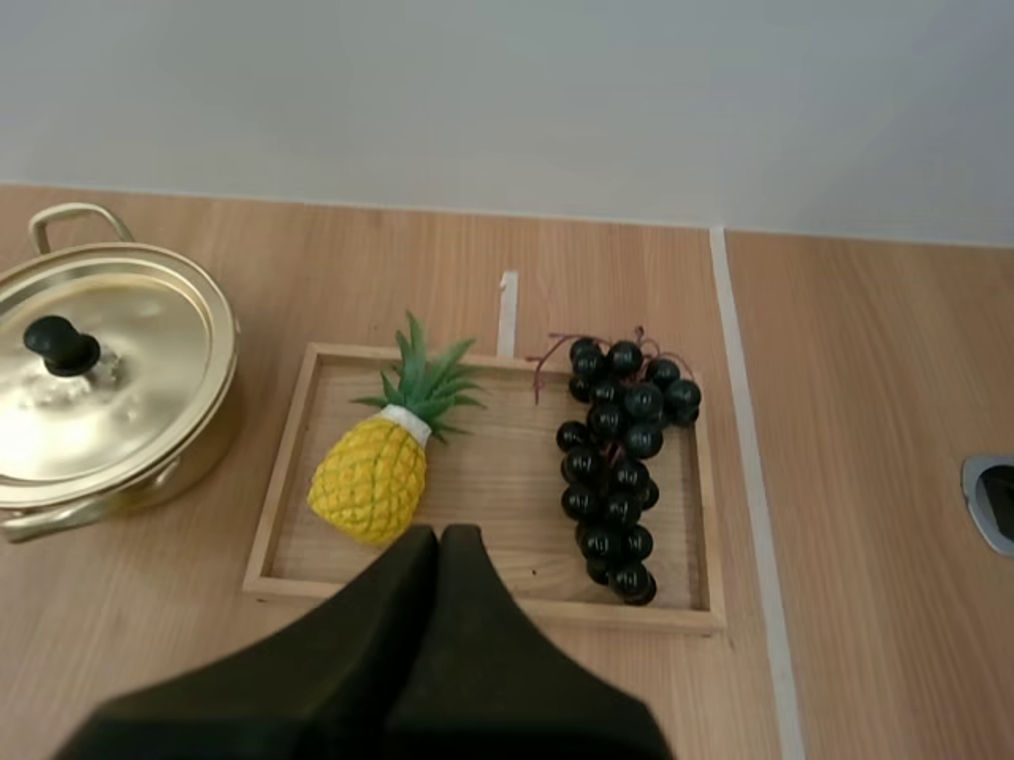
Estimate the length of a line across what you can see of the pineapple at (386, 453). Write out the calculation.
Real size ≈ 12.3 cm
Opposite edges: (341, 530), (451, 347)
Size in the image = √((451 − 341)² + (530 − 347)²) = 214 px
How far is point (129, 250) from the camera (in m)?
0.376
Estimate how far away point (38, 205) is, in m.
0.489
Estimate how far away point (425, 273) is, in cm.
46.8
